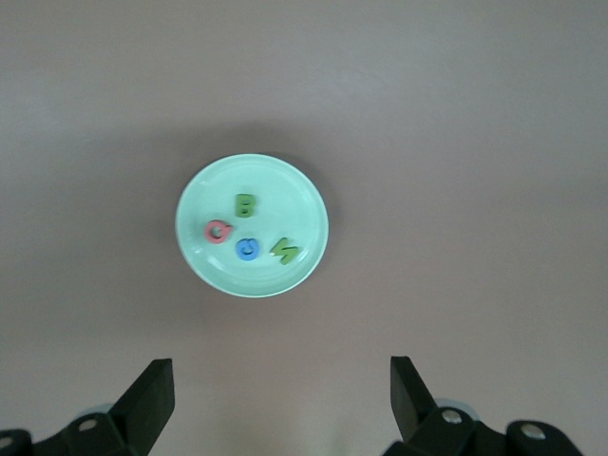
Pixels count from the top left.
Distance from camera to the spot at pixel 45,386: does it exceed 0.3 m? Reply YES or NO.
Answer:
YES.
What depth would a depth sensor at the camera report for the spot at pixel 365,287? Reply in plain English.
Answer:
It's about 0.540 m away.
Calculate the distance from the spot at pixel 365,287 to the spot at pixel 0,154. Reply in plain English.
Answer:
Roughly 0.517 m.
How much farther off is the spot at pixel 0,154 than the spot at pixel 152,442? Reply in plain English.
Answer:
It's 0.341 m farther away.
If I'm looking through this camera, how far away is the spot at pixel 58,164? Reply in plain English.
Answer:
It's 0.473 m away.
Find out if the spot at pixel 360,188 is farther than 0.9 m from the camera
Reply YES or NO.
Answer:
NO.
